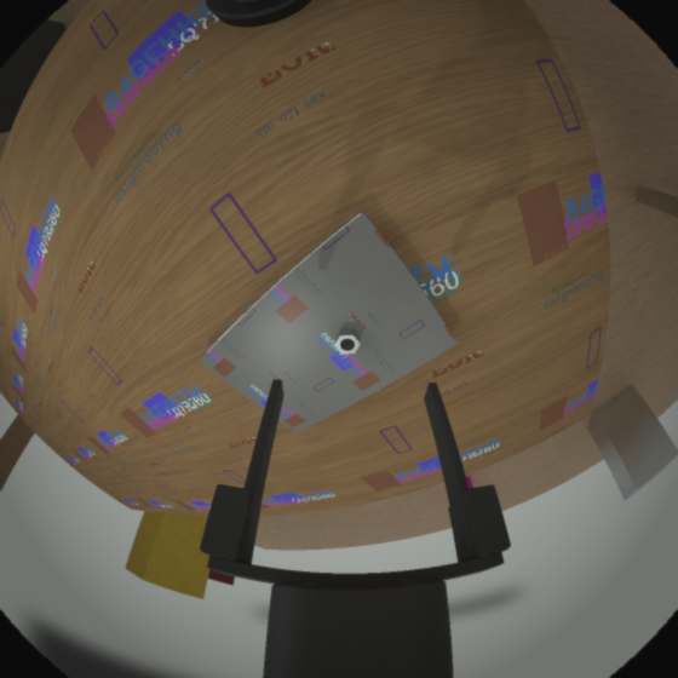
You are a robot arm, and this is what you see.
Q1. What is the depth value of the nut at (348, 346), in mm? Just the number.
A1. 238

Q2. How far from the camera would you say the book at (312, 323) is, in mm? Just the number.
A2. 231

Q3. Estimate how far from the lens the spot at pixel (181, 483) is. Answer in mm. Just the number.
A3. 520

